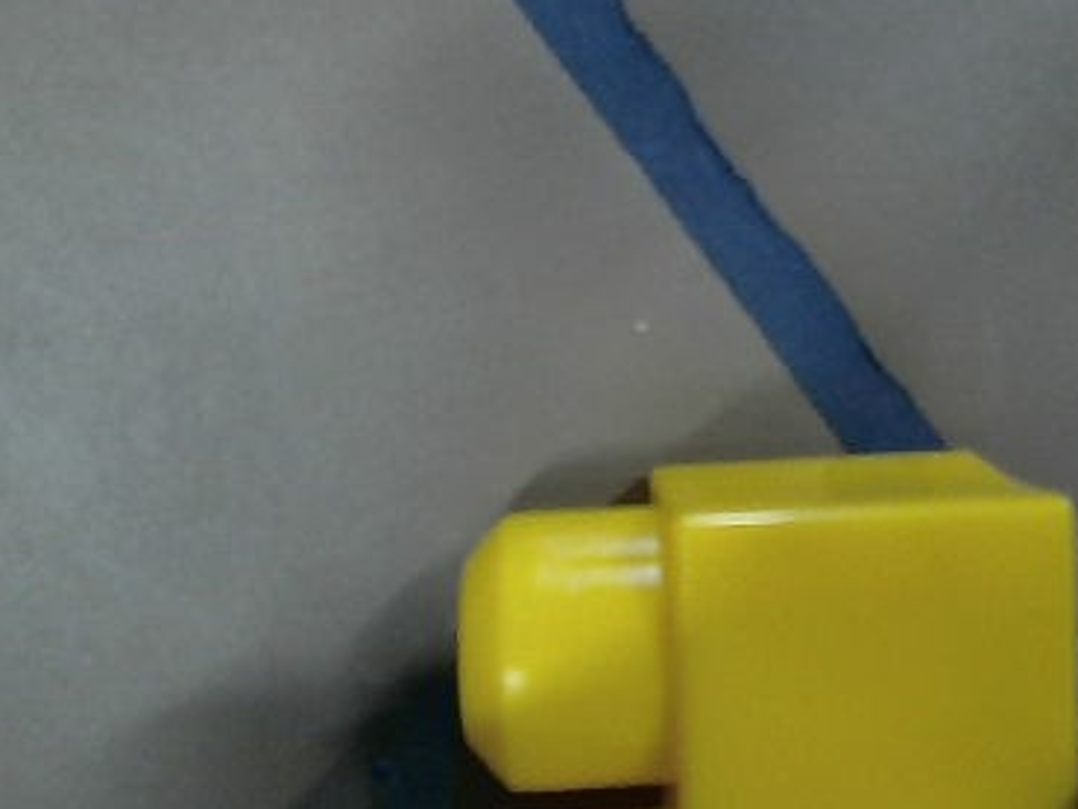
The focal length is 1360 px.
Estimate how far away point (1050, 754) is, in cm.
12.5
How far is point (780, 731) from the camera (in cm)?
12.3
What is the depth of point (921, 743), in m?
0.124
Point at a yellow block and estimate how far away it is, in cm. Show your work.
Position in the image: (833, 646)
Edge pixels: (464, 703), (1076, 703)
Size in pixels = 1076 - 464 = 612 px
Real size: about 5.7 cm
Depth = focal length * real size / size in pixels = 1360 * 5.7 / 612 = 12.7 cm
